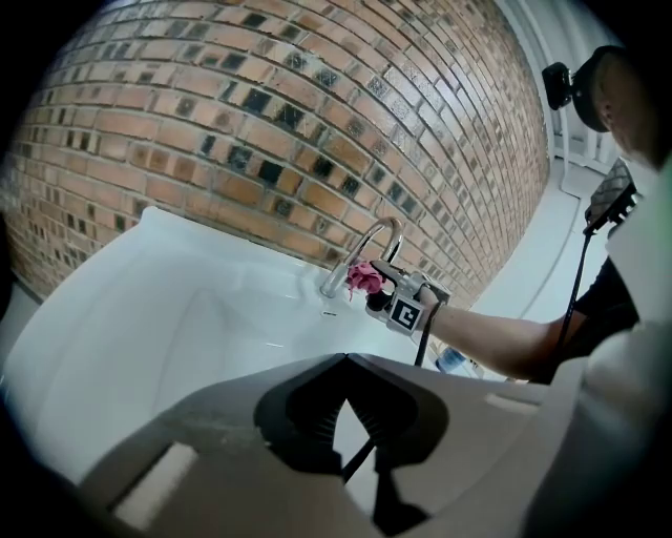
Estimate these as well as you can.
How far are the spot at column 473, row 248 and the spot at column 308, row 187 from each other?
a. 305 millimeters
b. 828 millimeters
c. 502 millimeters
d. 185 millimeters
b
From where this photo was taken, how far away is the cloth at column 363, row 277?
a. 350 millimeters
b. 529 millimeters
a
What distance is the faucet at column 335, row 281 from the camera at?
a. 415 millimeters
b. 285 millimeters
a
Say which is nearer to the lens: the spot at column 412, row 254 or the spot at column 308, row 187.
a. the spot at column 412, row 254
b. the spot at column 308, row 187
b
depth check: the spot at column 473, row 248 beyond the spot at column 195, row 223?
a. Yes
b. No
a
